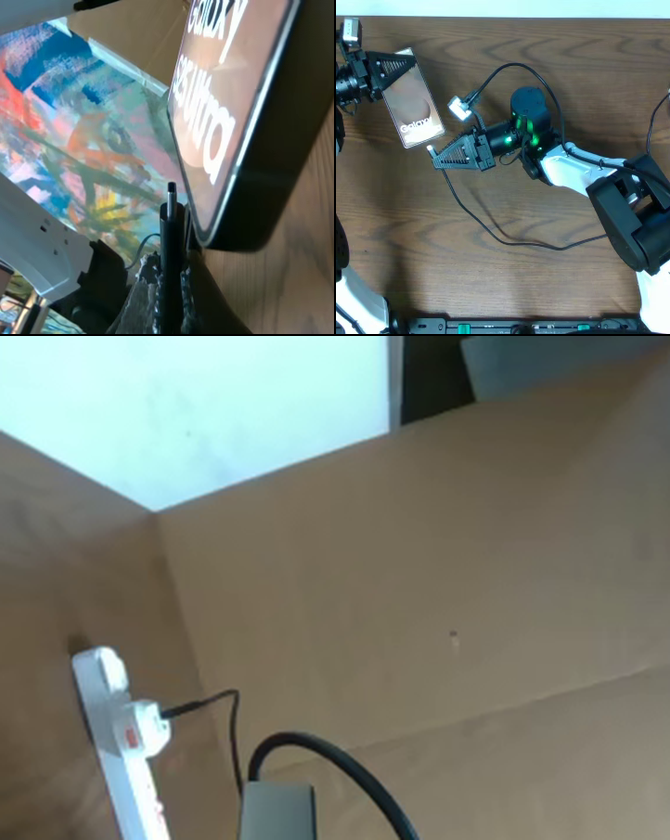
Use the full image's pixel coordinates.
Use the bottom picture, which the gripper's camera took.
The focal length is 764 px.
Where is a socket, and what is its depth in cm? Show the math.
Position in the image: (130, 779)
Edges: (102, 766), (160, 748)
Size in the image = √((160 - 102)² + (766 - 748)²) = 61 px
Real size ≈ 5.7 cm
Depth = focal length · real size / size in the image = 764 · 5.7 / 61 = 71.4 cm
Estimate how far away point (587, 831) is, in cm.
101.3
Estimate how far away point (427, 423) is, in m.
1.032
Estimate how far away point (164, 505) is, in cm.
110.1
